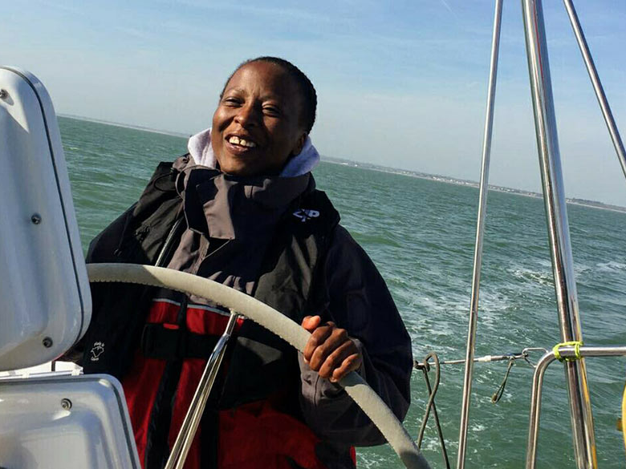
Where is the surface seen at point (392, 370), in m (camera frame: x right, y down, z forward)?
(0.14, 0.25, 1.21)

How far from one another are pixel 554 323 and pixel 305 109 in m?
7.54

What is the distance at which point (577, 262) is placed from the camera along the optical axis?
15539mm

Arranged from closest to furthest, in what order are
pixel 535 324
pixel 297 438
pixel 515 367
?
1. pixel 297 438
2. pixel 515 367
3. pixel 535 324

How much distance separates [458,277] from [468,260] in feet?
7.70

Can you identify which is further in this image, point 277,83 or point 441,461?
point 441,461

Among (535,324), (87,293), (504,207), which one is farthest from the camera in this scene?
(504,207)

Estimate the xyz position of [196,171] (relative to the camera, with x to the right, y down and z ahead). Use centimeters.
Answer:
(-22, -12, 125)

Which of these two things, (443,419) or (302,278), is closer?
(302,278)

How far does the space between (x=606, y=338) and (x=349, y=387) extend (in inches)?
312

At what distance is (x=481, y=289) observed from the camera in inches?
375

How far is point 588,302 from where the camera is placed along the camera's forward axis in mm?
9987

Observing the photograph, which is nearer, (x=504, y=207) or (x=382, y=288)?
(x=382, y=288)

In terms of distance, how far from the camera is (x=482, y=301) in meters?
8.41

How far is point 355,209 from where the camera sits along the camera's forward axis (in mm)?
19686

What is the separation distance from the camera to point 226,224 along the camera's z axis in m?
1.19

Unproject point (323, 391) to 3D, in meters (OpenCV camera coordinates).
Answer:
(0.02, 0.26, 1.09)

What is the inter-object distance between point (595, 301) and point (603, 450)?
614 cm

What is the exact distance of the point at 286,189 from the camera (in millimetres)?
1242

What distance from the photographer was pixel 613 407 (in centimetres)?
547

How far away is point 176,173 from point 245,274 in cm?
29

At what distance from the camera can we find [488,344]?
21.6 feet

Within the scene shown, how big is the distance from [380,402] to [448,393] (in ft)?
15.0
